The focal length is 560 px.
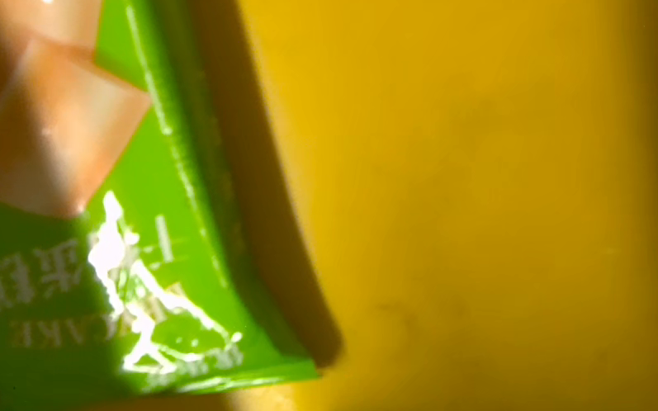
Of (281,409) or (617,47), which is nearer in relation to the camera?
(617,47)

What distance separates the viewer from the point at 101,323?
10.0cm

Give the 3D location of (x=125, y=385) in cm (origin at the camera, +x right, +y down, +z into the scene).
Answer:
(-3.4, 2.8, 10.2)

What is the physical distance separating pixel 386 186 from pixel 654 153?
48 mm

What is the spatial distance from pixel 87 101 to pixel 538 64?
2.88 inches

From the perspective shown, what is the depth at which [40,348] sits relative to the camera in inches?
4.04

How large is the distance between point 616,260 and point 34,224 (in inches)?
3.93

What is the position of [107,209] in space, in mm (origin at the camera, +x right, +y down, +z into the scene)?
(-35, 0, 95)

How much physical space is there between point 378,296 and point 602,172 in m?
0.05

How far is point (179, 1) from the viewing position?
0.09 m

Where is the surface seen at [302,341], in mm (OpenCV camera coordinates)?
(-4, 23, 106)

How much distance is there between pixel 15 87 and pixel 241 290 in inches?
1.79

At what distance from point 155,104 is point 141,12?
0.01m

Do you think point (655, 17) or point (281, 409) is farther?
point (281, 409)

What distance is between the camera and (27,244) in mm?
98

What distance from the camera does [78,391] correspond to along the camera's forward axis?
0.10m

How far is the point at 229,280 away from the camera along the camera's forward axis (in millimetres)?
96

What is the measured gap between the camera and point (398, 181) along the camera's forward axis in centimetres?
9.8

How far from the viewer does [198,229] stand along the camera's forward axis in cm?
9.4

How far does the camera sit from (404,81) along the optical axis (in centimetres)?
9.4
